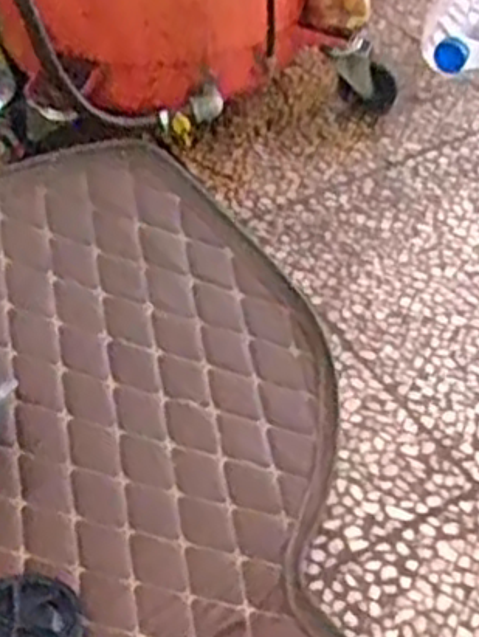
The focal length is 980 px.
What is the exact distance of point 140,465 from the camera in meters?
0.802

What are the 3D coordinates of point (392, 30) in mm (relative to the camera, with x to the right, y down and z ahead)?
(206, -386, 1350)

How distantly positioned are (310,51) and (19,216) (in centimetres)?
44.2

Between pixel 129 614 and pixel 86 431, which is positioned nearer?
pixel 129 614

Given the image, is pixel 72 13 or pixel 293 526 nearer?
pixel 293 526

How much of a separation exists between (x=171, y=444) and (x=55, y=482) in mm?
101

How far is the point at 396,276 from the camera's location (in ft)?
3.283

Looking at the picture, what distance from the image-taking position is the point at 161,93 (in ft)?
3.415

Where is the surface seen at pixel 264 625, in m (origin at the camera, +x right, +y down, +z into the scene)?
(0.019, 0.229, 0.715)

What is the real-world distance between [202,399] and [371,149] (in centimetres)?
45.5

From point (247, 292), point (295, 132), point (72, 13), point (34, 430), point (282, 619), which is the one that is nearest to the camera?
point (282, 619)

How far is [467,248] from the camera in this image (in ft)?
3.404

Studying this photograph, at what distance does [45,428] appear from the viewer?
31.90 inches

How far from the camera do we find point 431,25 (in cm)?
130.2

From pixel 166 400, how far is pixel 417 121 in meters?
0.534

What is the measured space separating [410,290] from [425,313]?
0.033 meters

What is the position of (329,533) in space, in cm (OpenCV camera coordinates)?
(7.3, 17.5, 78.6)

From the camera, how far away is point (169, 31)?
1.001 metres

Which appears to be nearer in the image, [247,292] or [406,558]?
[406,558]

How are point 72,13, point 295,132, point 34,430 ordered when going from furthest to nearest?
point 295,132 > point 72,13 > point 34,430

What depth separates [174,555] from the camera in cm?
75.6

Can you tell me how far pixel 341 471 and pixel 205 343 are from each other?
16.5 cm

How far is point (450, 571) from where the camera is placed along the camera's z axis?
76.5 cm
